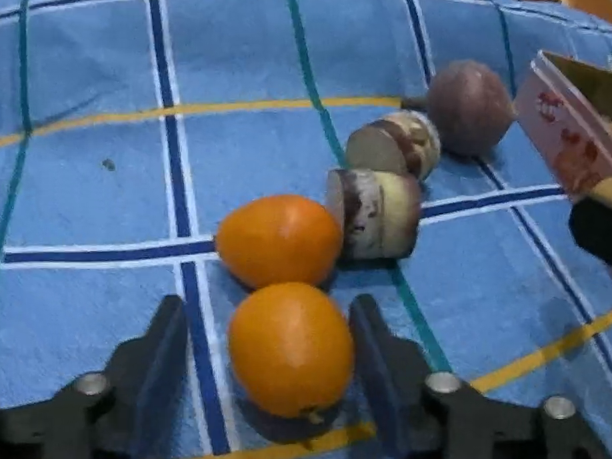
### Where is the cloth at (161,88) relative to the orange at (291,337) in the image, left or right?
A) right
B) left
B) left

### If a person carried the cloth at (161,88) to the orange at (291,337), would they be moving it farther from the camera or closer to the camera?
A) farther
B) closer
B) closer

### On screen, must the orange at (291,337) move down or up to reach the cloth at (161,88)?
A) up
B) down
A) up

